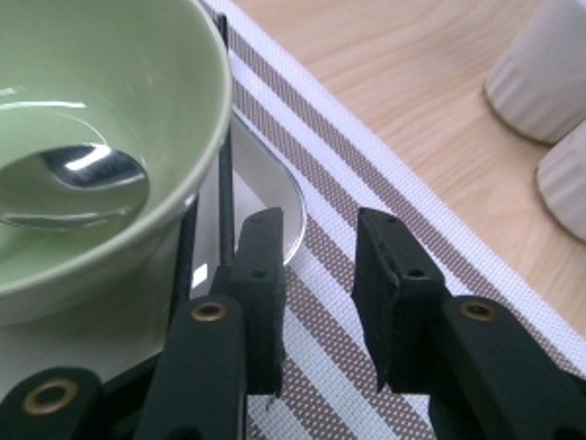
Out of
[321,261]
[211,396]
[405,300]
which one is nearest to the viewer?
[211,396]

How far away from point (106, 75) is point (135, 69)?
1.4 centimetres

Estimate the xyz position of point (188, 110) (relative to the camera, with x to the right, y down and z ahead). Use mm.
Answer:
(-32, -34, 130)

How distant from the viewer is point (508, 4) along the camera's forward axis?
0.322m

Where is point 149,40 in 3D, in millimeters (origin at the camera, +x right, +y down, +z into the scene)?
(-46, -58, 134)

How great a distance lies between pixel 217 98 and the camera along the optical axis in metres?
0.108

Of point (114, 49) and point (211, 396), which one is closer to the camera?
point (211, 396)

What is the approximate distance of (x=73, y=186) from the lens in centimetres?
13.2

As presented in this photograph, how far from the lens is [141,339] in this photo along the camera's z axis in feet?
0.447

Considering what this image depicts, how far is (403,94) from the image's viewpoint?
23.5cm

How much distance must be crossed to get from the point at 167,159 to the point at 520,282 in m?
0.159

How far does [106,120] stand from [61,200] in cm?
4.2

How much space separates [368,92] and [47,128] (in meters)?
0.155

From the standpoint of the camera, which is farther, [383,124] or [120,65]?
[383,124]

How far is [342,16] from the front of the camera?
0.847 ft

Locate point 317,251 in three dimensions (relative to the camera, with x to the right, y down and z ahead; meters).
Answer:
(0.010, 0.013, 0.171)

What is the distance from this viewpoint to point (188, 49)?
124mm

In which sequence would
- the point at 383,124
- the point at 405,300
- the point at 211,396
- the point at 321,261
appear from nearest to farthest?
the point at 211,396 < the point at 405,300 < the point at 321,261 < the point at 383,124

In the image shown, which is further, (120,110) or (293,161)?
(293,161)

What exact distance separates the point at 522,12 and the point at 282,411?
0.335 m

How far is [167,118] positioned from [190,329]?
0.098m

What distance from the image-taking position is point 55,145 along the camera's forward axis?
0.497 feet

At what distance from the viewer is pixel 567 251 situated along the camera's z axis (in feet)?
0.681
